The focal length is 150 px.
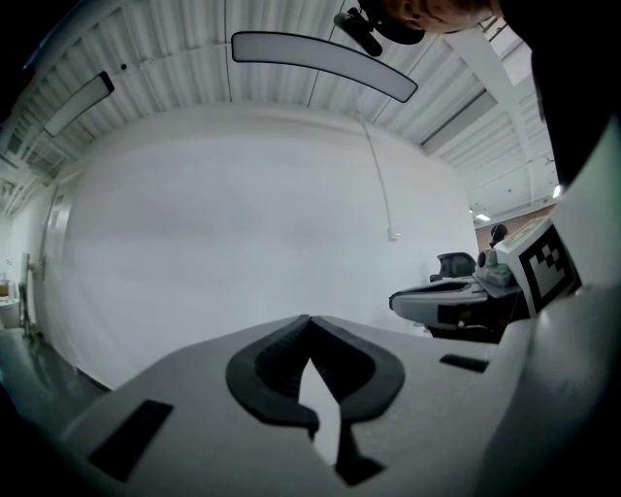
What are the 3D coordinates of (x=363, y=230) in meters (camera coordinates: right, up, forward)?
(0.350, 0.108, 0.948)

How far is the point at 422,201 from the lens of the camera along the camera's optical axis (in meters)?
1.197

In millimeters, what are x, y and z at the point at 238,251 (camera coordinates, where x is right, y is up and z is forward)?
(-394, -29, 743)

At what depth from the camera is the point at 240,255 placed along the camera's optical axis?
2.434ft

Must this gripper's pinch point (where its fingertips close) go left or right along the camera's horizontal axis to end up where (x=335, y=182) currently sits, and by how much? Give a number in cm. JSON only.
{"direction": "right", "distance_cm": 16.3}

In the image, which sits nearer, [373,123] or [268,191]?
[268,191]

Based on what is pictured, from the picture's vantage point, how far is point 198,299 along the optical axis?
0.640 metres

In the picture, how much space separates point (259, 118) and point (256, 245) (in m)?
1.127

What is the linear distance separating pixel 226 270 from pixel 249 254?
15.0 centimetres

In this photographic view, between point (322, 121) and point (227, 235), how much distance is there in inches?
51.64

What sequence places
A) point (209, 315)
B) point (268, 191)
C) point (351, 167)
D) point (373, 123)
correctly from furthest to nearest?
point (373, 123)
point (351, 167)
point (268, 191)
point (209, 315)

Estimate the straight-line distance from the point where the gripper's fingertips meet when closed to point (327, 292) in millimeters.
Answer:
730

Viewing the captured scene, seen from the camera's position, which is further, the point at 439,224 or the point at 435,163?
the point at 435,163

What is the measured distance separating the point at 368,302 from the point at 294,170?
39.11 inches

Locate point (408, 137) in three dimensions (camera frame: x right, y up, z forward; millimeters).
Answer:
(1274, 1426, 1435)

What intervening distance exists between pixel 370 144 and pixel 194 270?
1.737 m

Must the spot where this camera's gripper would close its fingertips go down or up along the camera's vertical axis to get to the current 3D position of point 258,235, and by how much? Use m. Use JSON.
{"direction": "up", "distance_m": 0.116}

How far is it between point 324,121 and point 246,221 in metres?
1.208

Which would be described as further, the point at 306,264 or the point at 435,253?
the point at 435,253

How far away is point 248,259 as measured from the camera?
74.8 cm

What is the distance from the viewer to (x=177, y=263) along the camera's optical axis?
2.122 ft

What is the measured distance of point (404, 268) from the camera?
0.965 m

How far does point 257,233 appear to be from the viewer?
2.586 ft

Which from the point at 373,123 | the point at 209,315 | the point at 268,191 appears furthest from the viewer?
the point at 373,123

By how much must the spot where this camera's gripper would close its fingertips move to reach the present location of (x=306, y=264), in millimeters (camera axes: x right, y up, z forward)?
(-36, -47, 702)

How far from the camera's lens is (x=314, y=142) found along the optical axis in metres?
1.041

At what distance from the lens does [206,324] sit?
0.622 meters
